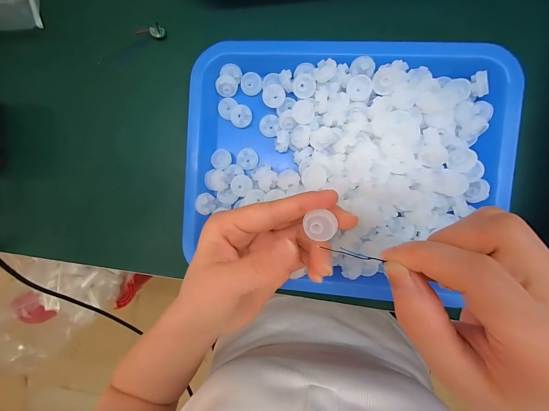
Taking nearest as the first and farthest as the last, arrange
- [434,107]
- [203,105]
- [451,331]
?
[451,331], [434,107], [203,105]

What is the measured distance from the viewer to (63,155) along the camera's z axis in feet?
1.10

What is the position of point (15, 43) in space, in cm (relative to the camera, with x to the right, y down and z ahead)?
(-30.3, -19.0, 28.6)

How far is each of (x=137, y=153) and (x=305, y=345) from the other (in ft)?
1.32

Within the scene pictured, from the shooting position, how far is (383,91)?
0.714ft

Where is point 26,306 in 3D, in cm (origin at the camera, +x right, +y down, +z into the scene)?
(-55.1, 22.3, 55.3)

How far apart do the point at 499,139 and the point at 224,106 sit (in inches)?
9.70

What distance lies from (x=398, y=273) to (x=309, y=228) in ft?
0.18

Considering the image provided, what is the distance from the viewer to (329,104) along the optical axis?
0.754 ft

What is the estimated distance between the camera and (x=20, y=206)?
29.8 centimetres

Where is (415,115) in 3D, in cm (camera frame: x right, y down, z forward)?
(11.8, -7.6, 21.6)

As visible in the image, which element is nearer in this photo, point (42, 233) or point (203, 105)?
point (203, 105)

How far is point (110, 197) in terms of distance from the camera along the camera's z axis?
40.7cm

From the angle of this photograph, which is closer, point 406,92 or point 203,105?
point 406,92

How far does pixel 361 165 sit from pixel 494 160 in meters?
0.12

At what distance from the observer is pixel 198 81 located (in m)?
0.23

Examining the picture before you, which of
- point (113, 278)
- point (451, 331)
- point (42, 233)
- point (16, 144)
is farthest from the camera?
point (113, 278)

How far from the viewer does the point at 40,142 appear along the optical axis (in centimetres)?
30.9

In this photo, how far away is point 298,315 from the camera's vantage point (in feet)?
1.11

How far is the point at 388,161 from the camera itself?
207mm

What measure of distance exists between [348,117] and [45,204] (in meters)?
0.38

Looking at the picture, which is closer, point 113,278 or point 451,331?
point 451,331

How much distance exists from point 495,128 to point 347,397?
0.838 ft
